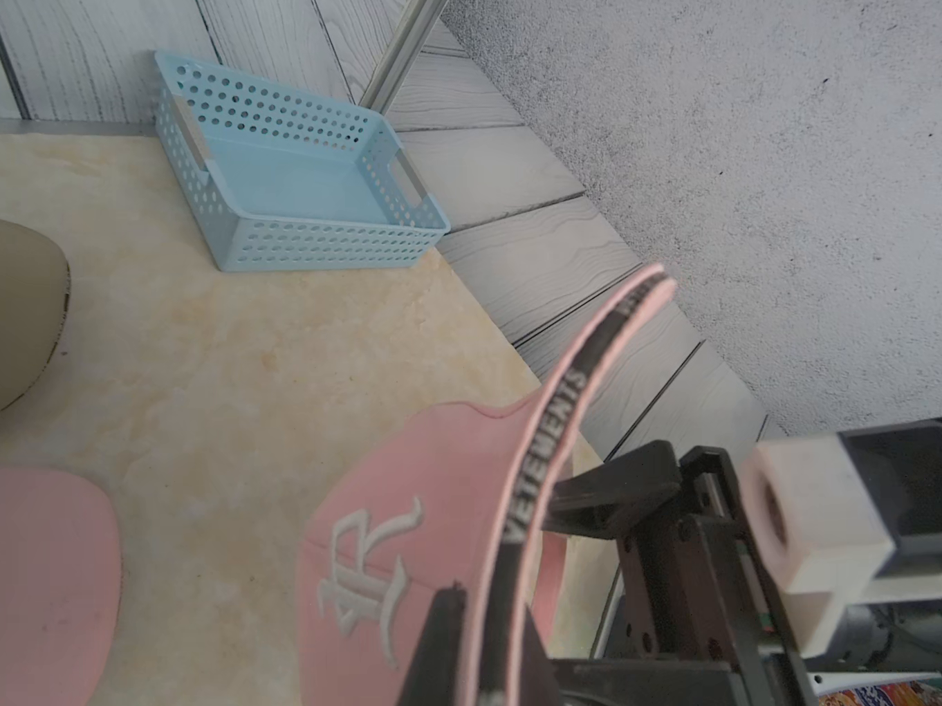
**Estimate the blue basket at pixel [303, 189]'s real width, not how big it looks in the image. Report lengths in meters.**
0.279m

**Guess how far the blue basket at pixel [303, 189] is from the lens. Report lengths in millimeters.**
586mm

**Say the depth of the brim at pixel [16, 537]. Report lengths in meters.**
0.268m

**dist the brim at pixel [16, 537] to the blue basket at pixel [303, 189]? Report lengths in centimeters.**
43.0cm

